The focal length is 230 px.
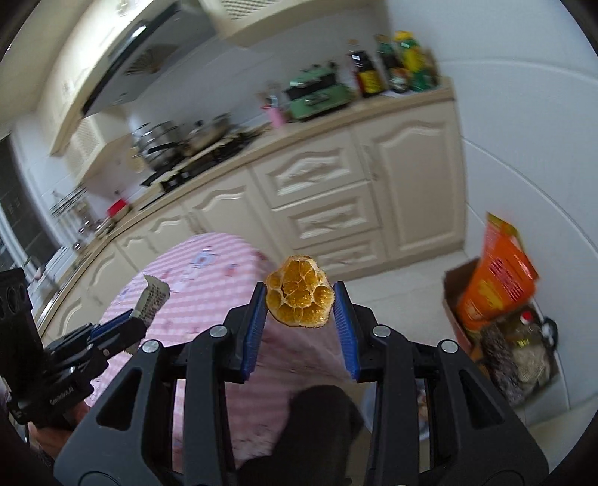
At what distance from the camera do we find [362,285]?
44.09 inches

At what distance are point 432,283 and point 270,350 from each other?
919 millimetres

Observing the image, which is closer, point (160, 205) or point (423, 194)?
point (423, 194)

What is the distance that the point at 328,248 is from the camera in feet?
3.394

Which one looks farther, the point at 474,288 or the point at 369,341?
the point at 474,288

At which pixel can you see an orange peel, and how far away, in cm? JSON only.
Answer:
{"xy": [299, 295], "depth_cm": 11.8}

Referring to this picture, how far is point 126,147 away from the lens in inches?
54.79

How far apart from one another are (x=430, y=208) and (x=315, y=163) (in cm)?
51.3

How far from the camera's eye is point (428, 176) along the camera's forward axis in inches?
30.46

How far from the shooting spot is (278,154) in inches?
31.69

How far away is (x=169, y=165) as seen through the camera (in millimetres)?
1064

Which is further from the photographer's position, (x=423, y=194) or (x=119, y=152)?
(x=119, y=152)

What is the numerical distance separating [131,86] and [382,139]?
1.512 meters

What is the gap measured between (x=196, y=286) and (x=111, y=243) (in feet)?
4.552

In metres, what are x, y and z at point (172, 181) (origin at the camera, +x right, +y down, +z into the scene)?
(-0.655, -0.251, 1.032)

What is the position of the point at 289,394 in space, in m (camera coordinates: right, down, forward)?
(-0.019, 0.289, 0.333)

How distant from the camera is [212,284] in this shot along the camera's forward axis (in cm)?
36.4

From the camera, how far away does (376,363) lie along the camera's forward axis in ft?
0.210
